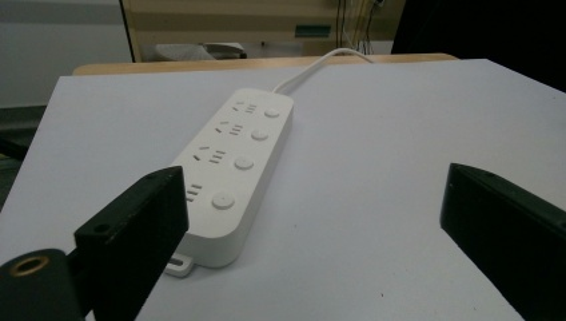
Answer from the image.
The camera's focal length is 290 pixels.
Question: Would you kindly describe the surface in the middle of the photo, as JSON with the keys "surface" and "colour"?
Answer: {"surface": "flat tabletop", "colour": "white"}

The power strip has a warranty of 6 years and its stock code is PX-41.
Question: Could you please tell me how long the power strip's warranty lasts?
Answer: 6 years

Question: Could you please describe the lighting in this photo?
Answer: The lighting is fairly dim and soft, with the background darker than the tabletop.

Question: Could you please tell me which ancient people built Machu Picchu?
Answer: Machu Picchu was built by the Inca.

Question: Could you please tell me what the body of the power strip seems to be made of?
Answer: It seems to be made of smooth, hard plastic.

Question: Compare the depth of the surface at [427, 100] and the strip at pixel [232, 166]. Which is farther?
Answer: the surface at [427, 100]

